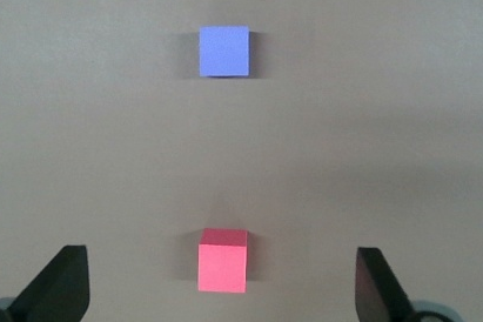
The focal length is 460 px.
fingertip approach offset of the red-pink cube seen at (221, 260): 40.2 cm
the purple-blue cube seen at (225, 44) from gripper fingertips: 41.6 cm
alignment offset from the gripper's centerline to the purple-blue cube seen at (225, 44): 2.2 cm left / 9.7 cm up
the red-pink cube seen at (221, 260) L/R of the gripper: Left
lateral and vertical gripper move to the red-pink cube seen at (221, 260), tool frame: 2.7 cm left / 17.6 cm down
